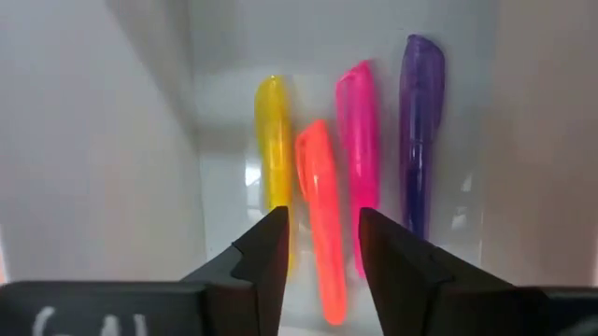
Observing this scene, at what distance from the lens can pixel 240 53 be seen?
133 millimetres

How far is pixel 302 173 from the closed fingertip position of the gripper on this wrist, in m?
0.03

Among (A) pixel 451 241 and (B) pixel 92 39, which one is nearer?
(B) pixel 92 39

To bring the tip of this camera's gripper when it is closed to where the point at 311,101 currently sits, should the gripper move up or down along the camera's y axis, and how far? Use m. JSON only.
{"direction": "up", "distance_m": 0.049}

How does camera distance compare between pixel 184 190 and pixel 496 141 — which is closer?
pixel 496 141

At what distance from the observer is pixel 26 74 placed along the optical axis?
78mm

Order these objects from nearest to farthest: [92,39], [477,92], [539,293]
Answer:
[539,293], [92,39], [477,92]

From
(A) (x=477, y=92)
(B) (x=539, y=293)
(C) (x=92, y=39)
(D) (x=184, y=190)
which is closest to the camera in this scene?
(B) (x=539, y=293)

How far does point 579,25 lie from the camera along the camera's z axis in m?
0.10

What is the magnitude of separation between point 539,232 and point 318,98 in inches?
4.10

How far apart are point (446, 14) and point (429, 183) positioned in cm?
6.5

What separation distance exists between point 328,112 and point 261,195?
4.9 cm

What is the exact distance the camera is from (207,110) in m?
0.14

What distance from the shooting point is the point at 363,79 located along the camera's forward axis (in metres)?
0.12

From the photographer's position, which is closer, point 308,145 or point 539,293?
point 539,293

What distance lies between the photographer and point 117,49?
103 mm

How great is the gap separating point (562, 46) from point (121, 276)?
0.582 ft

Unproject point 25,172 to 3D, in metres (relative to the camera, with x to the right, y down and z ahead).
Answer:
(-0.072, 0.000, 0.079)

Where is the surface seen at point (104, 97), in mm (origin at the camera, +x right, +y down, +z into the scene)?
(-65, -24, 99)

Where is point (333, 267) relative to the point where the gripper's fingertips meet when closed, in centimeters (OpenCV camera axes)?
(0.4, 2.3, 2.2)

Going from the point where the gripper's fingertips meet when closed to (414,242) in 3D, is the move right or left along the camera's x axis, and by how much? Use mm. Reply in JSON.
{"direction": "right", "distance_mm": 19}

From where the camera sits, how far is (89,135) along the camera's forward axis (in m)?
0.10

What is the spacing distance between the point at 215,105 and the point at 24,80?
0.229ft

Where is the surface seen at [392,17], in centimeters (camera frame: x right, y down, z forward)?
(3.6, -6.0, 11.8)

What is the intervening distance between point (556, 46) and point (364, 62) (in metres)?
0.07

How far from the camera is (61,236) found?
8.7 cm

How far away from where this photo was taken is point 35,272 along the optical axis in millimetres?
81
